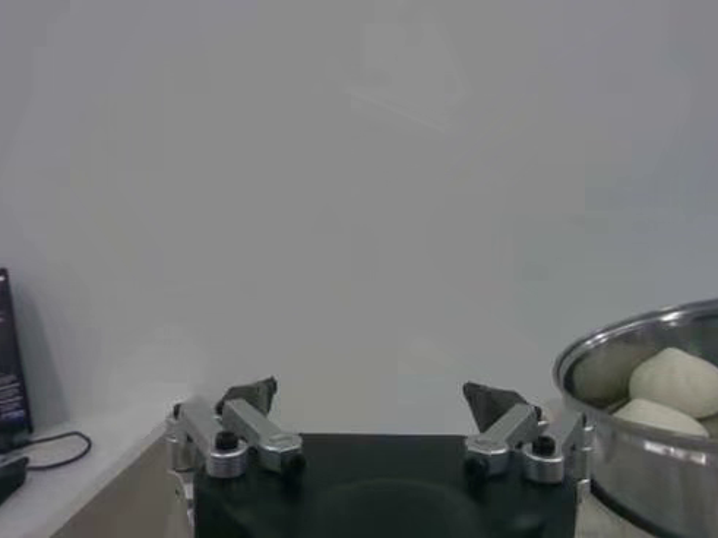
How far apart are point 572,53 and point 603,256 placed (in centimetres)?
26.9

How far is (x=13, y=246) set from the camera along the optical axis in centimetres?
73.8

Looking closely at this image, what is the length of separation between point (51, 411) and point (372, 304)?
1.765 ft

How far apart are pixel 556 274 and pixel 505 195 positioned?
0.13 m

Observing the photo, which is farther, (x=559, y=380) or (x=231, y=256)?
(x=231, y=256)

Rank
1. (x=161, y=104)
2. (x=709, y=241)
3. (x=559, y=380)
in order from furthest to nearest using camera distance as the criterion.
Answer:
(x=161, y=104), (x=709, y=241), (x=559, y=380)

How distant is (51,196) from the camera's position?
726 mm

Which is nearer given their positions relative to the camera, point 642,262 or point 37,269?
point 642,262

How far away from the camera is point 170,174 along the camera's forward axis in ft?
2.31

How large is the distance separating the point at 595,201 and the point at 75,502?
0.69 metres

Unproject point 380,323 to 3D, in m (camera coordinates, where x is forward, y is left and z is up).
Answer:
(0.688, -0.031, -0.078)

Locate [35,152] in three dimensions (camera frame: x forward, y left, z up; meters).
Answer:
(0.723, 0.495, 0.178)

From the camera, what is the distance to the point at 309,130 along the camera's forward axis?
26.62 inches

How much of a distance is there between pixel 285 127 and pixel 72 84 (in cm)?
33.6

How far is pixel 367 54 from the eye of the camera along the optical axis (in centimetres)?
65.8

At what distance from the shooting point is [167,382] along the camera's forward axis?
0.73 metres

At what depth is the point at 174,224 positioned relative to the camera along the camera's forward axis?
0.71 meters

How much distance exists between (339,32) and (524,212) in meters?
0.35

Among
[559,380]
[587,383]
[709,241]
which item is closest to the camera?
[559,380]

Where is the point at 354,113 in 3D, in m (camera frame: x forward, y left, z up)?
(0.667, 0.006, 0.215)

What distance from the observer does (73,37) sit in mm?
704

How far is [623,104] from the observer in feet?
2.05

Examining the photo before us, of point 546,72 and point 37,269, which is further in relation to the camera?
point 37,269
